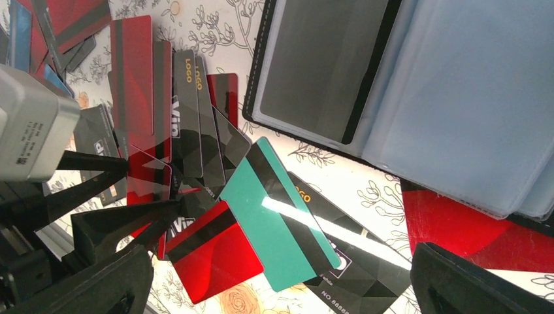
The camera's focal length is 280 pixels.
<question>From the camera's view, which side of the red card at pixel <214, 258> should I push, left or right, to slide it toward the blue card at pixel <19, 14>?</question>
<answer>right</answer>
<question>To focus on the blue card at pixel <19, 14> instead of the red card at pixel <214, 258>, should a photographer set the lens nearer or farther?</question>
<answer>farther</answer>
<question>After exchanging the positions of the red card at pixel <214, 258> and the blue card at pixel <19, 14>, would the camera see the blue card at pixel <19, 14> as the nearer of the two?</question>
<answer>yes</answer>
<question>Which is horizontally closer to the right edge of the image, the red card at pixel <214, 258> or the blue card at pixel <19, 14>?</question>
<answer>the red card</answer>
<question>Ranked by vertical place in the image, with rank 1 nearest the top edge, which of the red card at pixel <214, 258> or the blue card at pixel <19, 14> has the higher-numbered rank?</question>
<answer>the red card</answer>
